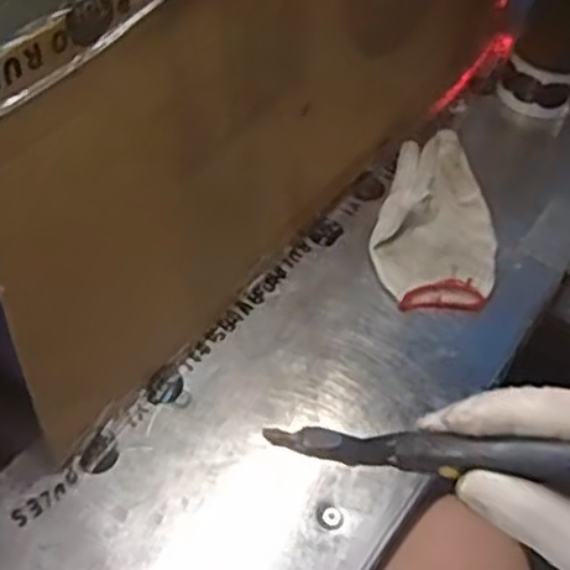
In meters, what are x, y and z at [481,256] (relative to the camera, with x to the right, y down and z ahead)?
(0.166, -0.028, 0.730)

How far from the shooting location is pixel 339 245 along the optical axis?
29.26 inches

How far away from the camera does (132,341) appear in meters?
0.613

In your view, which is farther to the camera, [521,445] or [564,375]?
[564,375]

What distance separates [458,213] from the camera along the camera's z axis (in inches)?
29.74

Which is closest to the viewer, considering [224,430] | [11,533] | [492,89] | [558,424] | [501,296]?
[558,424]

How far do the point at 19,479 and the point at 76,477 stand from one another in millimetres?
44

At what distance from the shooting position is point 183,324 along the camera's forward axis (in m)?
0.648

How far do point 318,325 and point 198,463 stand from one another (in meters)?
0.156

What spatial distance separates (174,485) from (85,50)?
326mm

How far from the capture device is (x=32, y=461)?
1.960ft

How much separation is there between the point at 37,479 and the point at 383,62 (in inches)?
18.65

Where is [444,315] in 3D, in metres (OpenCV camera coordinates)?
(0.128, 0.022, 0.702)

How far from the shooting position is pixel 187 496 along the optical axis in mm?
584

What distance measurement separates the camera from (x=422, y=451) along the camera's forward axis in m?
0.332

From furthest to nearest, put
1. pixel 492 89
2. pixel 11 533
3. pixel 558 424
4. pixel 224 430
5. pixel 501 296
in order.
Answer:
1. pixel 492 89
2. pixel 501 296
3. pixel 224 430
4. pixel 11 533
5. pixel 558 424

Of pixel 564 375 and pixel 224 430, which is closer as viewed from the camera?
pixel 224 430

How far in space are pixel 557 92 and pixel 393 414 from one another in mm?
396

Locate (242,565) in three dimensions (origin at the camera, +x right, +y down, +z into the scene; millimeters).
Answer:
(-31, 181, 559)

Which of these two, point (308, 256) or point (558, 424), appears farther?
point (308, 256)

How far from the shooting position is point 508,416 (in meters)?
0.322

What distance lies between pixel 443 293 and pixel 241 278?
171mm

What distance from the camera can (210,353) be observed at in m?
0.661
